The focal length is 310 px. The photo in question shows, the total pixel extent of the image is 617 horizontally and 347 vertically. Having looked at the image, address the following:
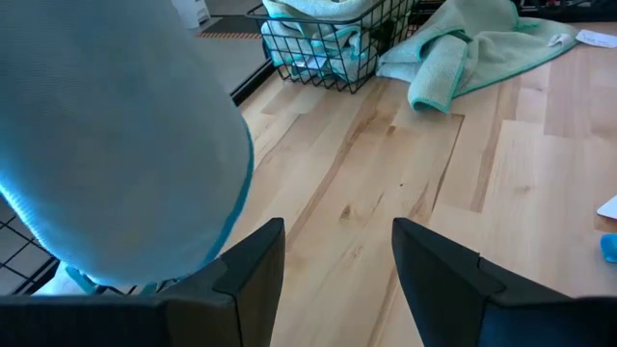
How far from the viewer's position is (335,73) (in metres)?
0.50

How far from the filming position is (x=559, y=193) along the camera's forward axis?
0.30 metres

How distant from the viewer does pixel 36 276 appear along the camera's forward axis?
0.35m

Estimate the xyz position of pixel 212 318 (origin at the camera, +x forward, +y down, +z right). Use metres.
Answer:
(0.048, 0.022, -0.015)

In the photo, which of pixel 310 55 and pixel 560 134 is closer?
pixel 560 134

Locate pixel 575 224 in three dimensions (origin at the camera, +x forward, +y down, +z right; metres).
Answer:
(0.278, 0.043, 0.238)

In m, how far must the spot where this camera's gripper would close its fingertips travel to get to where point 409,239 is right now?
0.03

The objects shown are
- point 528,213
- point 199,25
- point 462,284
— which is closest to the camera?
point 462,284

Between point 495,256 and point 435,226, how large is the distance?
2.24 inches

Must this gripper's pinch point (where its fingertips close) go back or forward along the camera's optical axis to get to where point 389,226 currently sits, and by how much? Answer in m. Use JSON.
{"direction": "forward", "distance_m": 0.208}

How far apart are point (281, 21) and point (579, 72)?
416mm

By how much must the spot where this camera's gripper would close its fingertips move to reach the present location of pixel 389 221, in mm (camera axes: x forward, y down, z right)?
(213, 27, 71)

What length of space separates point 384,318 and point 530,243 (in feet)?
0.49

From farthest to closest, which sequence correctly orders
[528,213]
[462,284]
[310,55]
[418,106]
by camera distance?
[310,55], [418,106], [528,213], [462,284]

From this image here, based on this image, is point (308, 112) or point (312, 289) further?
point (308, 112)

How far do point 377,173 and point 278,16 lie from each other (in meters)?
0.27

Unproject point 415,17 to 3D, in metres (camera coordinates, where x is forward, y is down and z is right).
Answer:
(0.611, -0.314, 0.205)

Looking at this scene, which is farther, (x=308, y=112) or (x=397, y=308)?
(x=308, y=112)

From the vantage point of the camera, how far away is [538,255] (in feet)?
0.87

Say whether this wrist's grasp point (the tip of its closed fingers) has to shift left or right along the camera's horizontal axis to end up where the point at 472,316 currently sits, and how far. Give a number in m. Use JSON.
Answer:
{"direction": "right", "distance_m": 0.022}

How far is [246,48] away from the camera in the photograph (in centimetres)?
299.4

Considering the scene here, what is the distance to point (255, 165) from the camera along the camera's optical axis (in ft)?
1.42

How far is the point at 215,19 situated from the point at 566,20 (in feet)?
13.19

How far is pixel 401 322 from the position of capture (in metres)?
0.25

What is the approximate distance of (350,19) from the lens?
411 millimetres

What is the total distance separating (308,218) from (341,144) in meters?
0.12

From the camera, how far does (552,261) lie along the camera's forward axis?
26.0 cm
